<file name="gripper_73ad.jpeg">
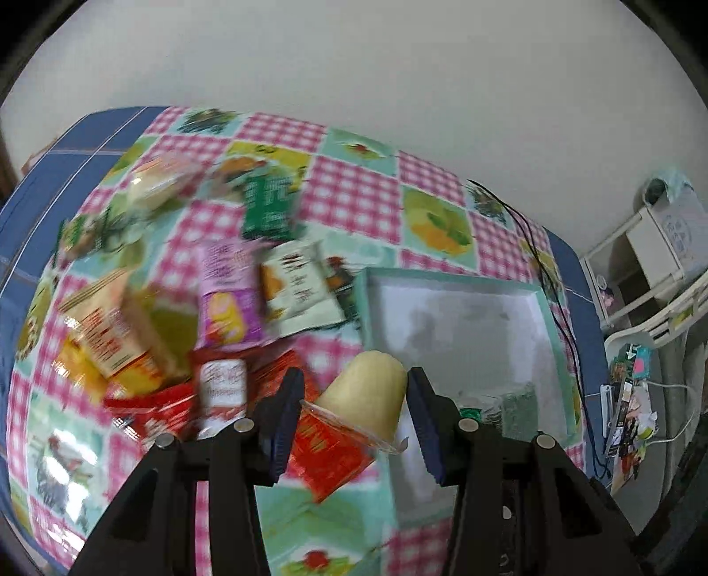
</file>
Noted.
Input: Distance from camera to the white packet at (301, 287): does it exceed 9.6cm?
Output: yes
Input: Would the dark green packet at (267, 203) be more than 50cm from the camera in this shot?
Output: no
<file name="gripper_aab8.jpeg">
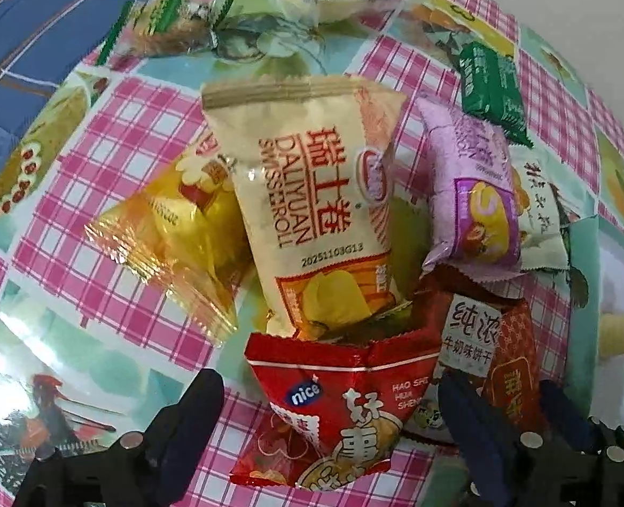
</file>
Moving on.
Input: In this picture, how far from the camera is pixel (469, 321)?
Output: approx. 12.9cm
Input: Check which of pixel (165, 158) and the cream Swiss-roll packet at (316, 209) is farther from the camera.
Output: pixel (165, 158)
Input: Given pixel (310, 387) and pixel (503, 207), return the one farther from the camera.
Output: pixel (503, 207)
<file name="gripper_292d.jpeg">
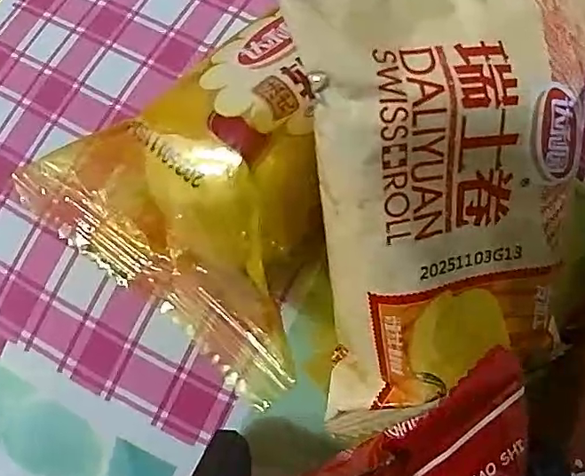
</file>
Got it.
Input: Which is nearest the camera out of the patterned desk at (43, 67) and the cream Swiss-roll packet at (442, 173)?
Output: the cream Swiss-roll packet
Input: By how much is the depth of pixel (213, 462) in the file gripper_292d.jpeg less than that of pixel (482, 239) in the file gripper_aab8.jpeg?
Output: 4.1cm
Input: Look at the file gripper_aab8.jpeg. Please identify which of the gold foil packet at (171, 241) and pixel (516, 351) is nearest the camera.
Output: the gold foil packet at (171, 241)
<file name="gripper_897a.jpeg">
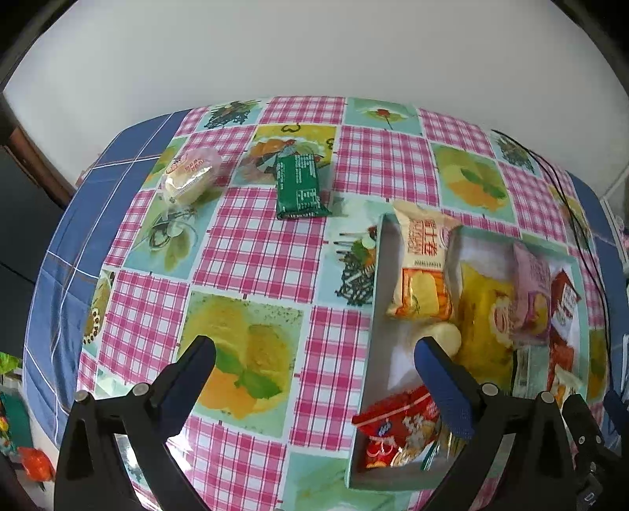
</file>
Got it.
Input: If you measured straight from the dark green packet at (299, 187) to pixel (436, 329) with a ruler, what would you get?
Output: approx. 17.5cm
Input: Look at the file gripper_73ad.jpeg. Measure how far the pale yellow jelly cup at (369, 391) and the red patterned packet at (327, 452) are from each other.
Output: approx. 11.3cm
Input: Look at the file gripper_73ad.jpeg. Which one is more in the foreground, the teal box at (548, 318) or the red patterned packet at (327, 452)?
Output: the red patterned packet
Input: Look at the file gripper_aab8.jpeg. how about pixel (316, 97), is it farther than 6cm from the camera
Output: yes
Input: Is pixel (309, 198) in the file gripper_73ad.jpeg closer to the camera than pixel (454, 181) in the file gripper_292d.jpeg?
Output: no
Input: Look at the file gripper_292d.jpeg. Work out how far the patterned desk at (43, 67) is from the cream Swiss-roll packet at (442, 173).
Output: approx. 12.0cm
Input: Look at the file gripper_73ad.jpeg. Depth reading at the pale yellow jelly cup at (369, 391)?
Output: approx. 10.3cm
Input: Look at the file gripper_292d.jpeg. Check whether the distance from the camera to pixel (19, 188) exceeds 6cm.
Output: yes
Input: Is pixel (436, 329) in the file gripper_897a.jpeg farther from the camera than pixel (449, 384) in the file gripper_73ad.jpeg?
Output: no
